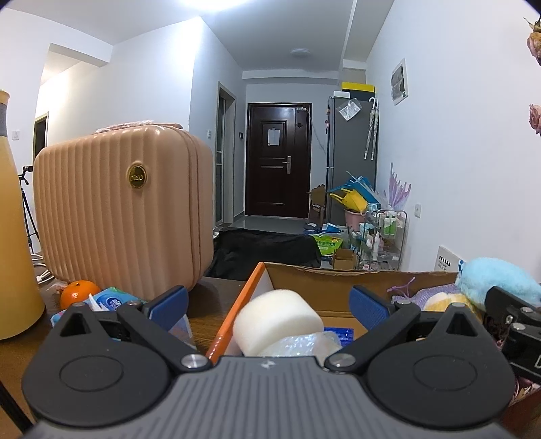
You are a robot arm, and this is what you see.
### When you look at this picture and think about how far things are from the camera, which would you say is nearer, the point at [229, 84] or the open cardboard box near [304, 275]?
That would be the open cardboard box near [304, 275].

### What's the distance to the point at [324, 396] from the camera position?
4.6 cm, roughly.

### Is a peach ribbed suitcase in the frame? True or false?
True

